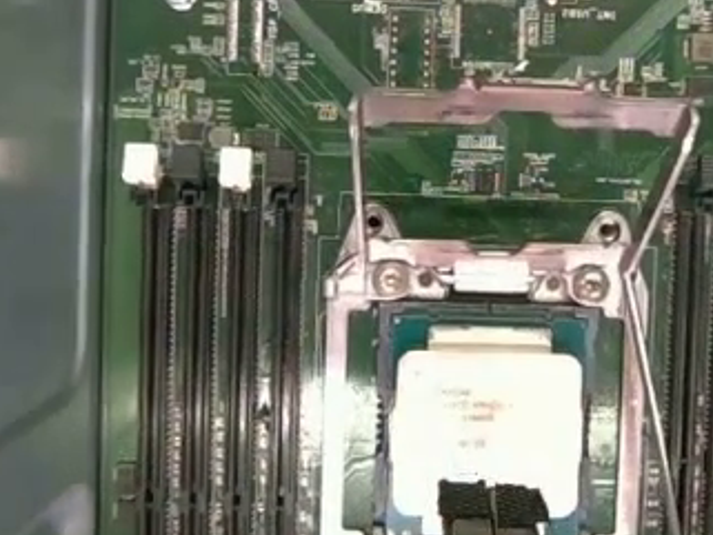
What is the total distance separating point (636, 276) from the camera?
208 mm

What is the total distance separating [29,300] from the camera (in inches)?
7.27

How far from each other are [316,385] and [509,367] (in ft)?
0.153

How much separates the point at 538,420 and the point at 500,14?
9.7cm

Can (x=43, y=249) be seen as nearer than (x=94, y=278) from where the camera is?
Yes

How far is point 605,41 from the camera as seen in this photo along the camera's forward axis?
7.98 inches

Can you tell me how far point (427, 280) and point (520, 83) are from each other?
52 mm

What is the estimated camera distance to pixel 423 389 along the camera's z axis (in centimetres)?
20.7

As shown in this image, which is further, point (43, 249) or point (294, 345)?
point (294, 345)

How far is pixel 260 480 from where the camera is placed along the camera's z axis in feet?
0.721

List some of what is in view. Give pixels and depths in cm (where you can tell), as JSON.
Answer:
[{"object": "socket", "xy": [392, 493], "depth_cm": 21.2}, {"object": "thin wire lever", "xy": [654, 418]}, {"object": "cpu", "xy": [491, 407], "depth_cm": 20.6}]

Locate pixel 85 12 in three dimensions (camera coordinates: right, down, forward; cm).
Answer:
(-6.2, -5.9, 20.2)

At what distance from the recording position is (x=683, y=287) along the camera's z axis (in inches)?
8.14

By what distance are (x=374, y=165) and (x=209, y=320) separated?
0.053 m

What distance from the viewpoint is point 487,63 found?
205mm

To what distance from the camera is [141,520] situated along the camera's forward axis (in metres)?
0.221

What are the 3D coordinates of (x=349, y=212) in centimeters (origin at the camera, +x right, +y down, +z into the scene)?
(-0.1, -1.4, 21.2)
